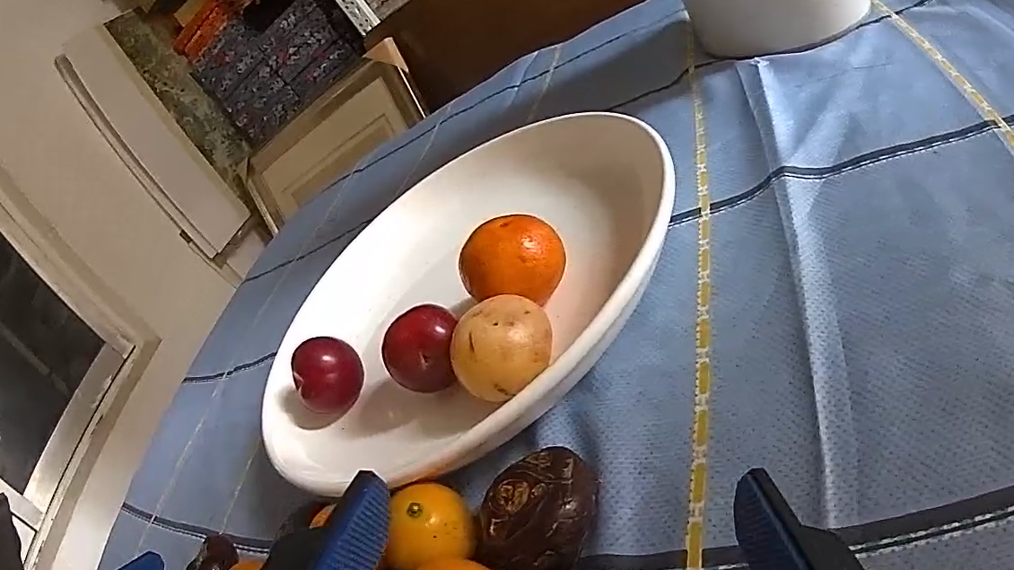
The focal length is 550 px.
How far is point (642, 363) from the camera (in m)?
0.21
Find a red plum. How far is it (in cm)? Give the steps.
Pixel: (420, 348)
Edge pixels: (418, 391), (419, 305)
Span in pixels = sqrt((419 - 418)^2 + (391 - 305)^2) = 86 px
Real span ≈ 3.8 cm
Distance from the camera = focal length * real span / span in pixels = 550 * 3.8 / 86 = 24.3 cm
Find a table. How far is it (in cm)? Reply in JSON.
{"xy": [965, 297], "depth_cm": 14.9}
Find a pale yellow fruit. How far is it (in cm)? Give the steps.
Pixel: (501, 346)
Edge pixels: (460, 385), (540, 306)
Span in pixels = sqrt((540 - 460)^2 + (385 - 306)^2) = 112 px
Real span ≈ 4.3 cm
Distance from the camera = focal length * real span / span in pixels = 550 * 4.3 / 112 = 21.1 cm
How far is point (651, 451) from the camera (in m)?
0.18
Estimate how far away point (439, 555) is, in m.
0.17
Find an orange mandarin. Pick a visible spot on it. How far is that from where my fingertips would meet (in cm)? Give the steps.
Where the fingertips would meet: pixel (569, 485), depth ≈ 12.9 cm
Orange mandarin: pixel (512, 258), depth ≈ 23.1 cm
Forward = object depth - fingertip depth = 23.1 - 12.9 = 10.2 cm
Right of the fingertips ≈ -2.3 cm
Down from the fingertips ≈ -6.7 cm
Straight-line distance = sqrt(forward^2 + right^2 + down^2) = sqrt(10.2^2 + (-2.3)^2 + (-6.7)^2) = 12.4 cm
